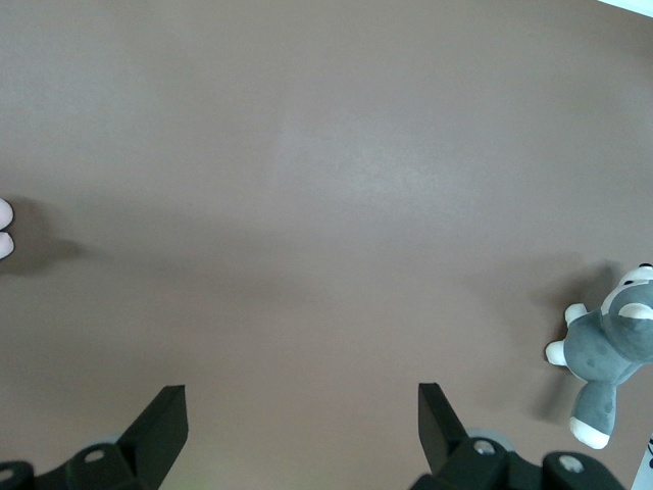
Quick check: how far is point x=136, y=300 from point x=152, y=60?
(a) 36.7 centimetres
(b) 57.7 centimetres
a
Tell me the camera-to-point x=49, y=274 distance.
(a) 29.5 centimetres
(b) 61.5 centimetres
b
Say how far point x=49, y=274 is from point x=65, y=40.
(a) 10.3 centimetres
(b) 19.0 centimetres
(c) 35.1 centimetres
c
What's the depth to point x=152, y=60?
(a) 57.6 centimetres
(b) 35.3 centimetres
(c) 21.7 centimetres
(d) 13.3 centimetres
a
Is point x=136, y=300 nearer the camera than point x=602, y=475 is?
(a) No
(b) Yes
a
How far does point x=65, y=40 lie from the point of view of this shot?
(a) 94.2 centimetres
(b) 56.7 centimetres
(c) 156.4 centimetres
b
